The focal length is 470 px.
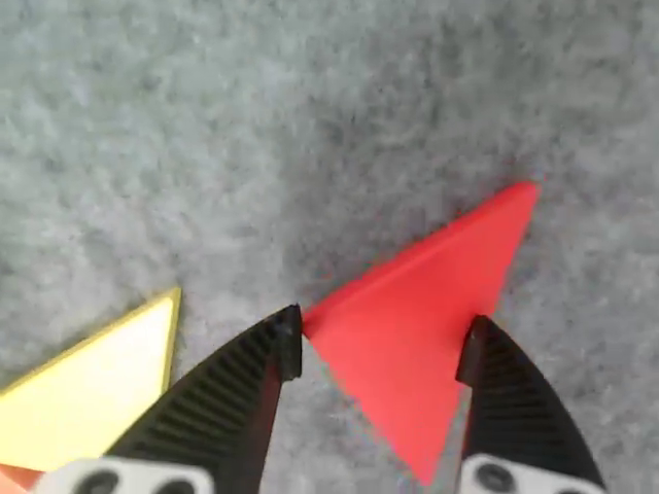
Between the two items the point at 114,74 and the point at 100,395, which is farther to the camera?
the point at 100,395

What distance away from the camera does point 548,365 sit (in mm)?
136

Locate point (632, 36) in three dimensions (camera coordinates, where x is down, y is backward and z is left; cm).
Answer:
(-4.7, -10.6, -7.0)

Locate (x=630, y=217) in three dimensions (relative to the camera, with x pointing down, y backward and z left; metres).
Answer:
(-0.006, -0.121, -0.079)

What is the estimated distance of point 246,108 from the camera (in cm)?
11.6

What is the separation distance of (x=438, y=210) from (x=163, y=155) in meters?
0.07

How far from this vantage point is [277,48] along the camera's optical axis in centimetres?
11.2

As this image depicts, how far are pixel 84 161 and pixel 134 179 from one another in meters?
0.01

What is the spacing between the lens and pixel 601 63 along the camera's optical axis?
4.28 inches

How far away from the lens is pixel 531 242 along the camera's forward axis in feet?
0.41

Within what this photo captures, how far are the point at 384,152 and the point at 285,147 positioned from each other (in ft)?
0.08

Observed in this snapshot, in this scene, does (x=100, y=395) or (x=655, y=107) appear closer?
(x=655, y=107)

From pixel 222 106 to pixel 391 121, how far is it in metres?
0.04

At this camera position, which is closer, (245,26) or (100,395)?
(245,26)

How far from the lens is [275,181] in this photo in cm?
12.1

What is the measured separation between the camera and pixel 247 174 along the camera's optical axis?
0.396 feet

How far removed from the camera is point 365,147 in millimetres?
118

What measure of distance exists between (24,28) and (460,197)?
0.11 meters

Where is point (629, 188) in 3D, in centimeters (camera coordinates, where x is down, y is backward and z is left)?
(-1.3, -11.9, -7.7)

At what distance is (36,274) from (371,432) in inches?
4.30

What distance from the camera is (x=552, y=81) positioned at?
111mm
